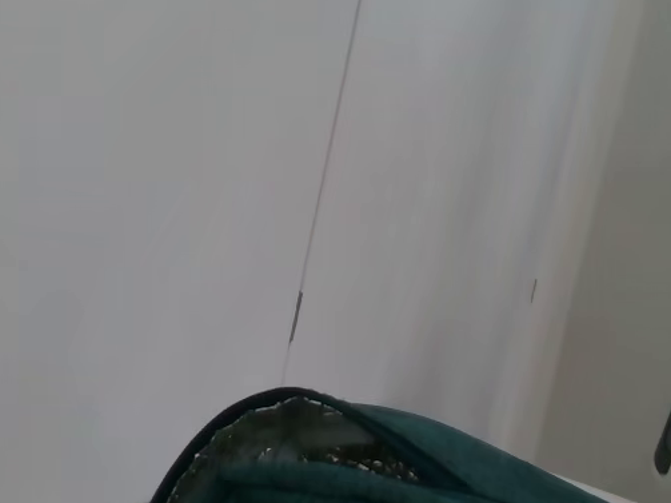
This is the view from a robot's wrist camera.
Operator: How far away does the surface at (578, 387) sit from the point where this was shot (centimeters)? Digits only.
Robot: 148.4
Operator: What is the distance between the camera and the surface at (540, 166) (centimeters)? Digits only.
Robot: 111.0
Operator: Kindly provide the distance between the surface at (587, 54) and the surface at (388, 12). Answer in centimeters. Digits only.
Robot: 62.8
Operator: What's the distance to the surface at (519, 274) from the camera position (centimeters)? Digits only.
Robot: 114.6
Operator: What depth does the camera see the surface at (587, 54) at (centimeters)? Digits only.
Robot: 118.6
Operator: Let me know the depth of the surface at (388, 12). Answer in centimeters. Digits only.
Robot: 65.7
